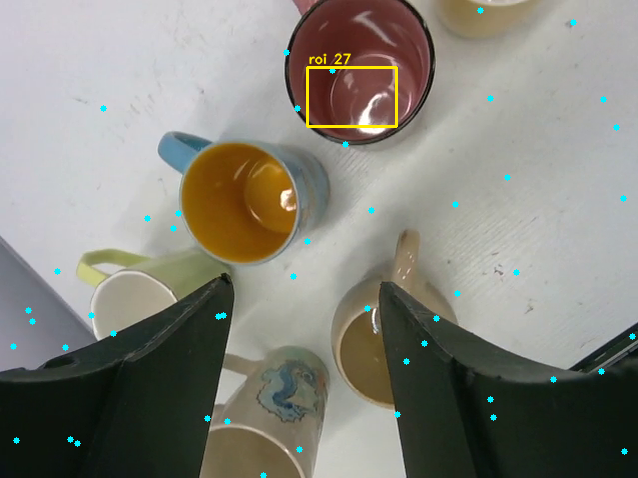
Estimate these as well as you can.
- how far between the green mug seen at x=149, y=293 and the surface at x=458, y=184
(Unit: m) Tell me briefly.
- ~0.263 metres
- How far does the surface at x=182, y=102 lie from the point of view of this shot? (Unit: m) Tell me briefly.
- Close to 0.371 metres.
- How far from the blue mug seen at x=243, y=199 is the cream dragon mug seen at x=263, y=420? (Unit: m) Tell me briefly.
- About 0.189 metres.
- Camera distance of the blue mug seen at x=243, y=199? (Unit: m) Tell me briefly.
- I'd say 0.361 metres.
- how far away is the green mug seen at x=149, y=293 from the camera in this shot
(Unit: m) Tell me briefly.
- The camera is 0.291 metres from the green mug seen at x=149, y=293.
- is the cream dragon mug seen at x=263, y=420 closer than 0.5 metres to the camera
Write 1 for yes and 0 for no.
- 1
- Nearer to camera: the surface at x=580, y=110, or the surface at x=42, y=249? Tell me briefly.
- Pretty sure it's the surface at x=580, y=110.
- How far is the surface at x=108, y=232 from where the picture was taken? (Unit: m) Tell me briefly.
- Roughly 0.413 metres.
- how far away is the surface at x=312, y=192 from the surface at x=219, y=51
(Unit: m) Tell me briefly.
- I get 0.174 metres.
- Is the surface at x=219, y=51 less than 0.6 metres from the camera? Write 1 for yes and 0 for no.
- 1
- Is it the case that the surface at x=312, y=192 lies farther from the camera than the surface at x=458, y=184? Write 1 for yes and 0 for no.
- 0
